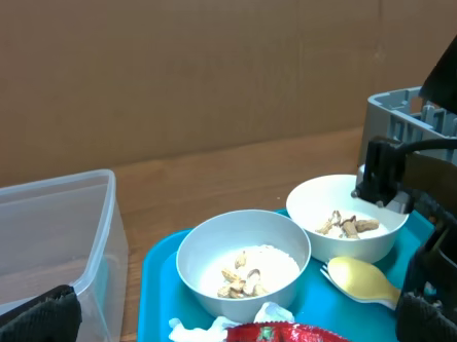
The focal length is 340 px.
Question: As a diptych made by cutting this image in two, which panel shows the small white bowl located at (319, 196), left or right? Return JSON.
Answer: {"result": "right"}

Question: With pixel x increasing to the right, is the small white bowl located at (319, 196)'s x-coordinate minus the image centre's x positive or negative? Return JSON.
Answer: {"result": "positive"}

